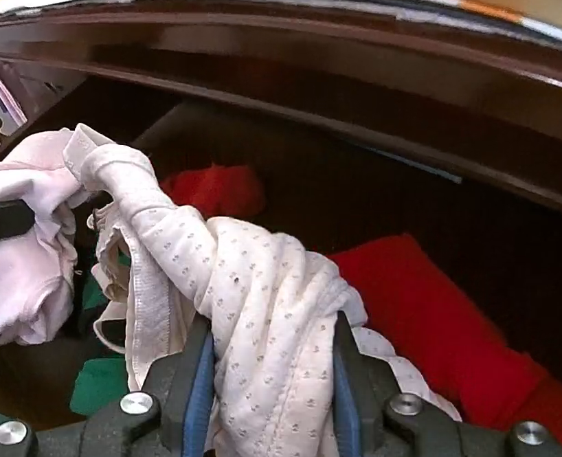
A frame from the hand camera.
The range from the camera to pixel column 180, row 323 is 114 millimeters.
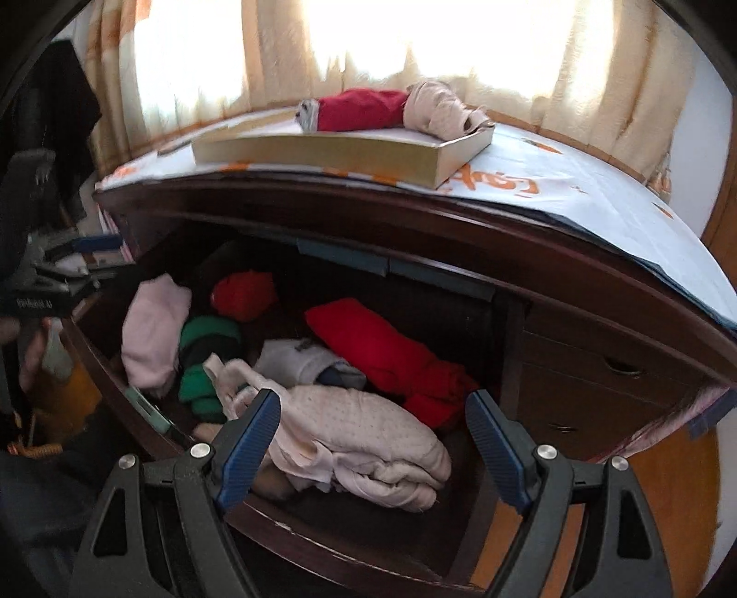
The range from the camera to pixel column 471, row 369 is 240 millimeters.
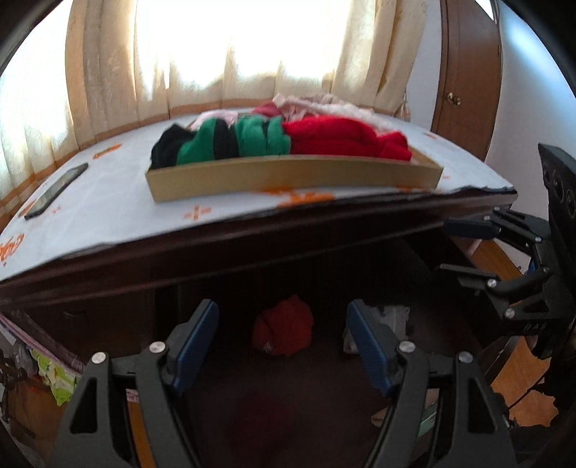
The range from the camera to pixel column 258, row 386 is 188 millimeters.
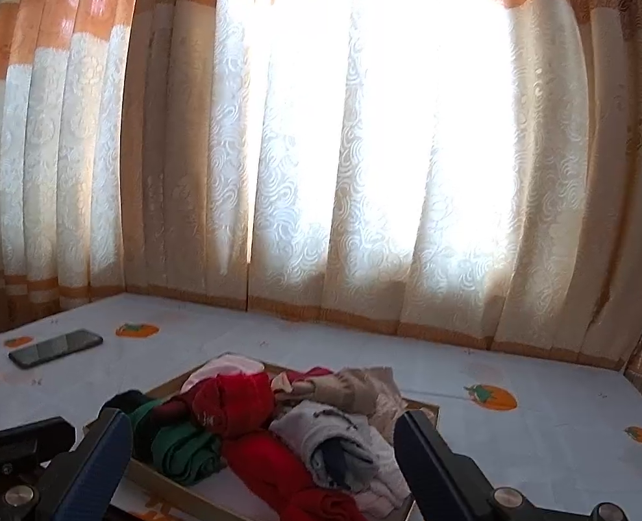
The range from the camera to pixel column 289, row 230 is 744 millimeters.
